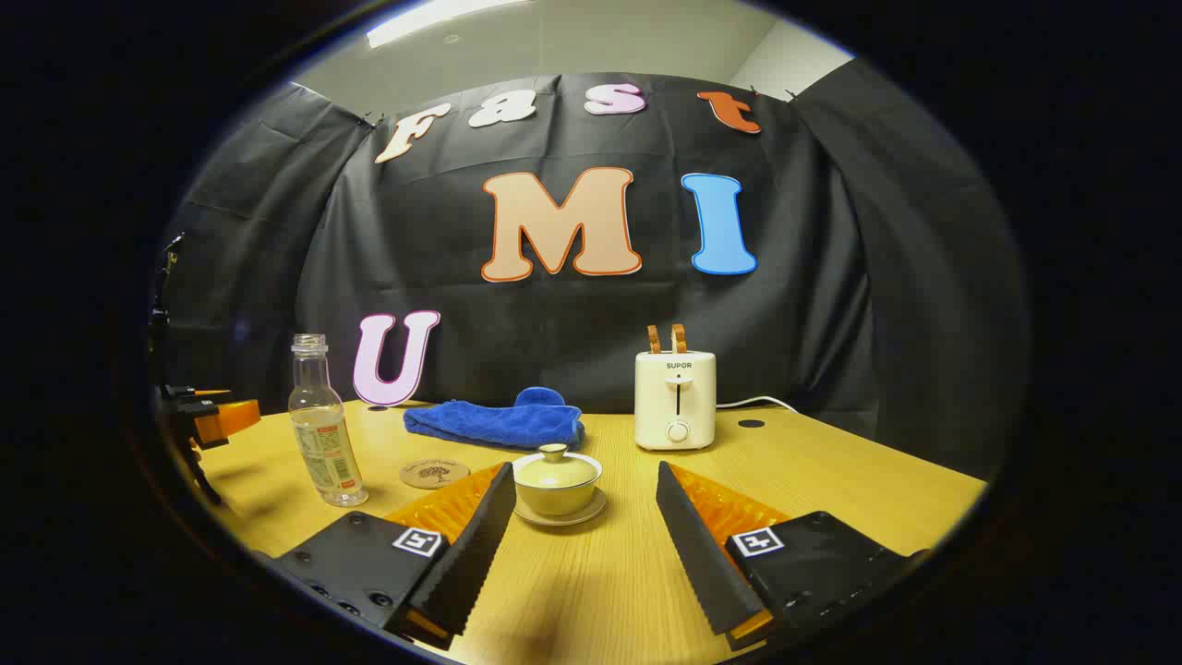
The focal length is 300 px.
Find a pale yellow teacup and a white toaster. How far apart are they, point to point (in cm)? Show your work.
Pale yellow teacup: pixel (558, 484), depth ≈ 22.2 cm
White toaster: pixel (676, 398), depth ≈ 42.2 cm
Difference in the image plane ≈ 15.9 cm
Depth difference = 42.2 - 22.2 = 20.0 cm
Distance = √(difference in the image plane² + depth difference²) = √(15.9² + 20.0²) = 25.6 cm
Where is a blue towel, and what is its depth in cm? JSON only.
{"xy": [499, 422], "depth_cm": 50.1}
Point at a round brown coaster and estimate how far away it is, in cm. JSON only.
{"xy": [434, 474], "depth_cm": 31.0}
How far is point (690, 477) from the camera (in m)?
0.12
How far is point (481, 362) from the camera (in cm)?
72.6
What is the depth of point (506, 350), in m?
0.71
